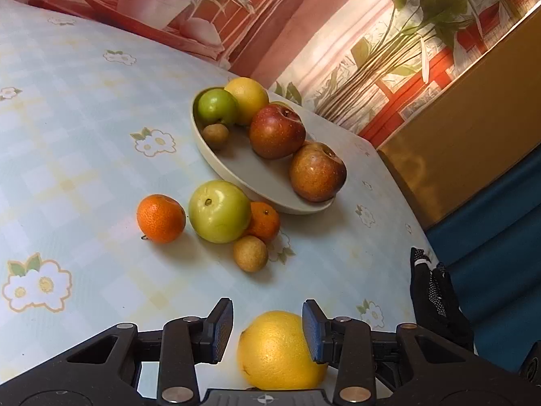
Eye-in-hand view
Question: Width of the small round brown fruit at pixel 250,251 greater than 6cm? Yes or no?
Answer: no

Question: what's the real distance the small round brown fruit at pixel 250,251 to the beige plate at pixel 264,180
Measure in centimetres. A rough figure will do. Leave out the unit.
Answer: 11

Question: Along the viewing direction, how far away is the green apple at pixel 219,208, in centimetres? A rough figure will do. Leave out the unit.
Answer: 21

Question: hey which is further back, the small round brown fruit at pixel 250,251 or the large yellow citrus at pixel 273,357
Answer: small round brown fruit

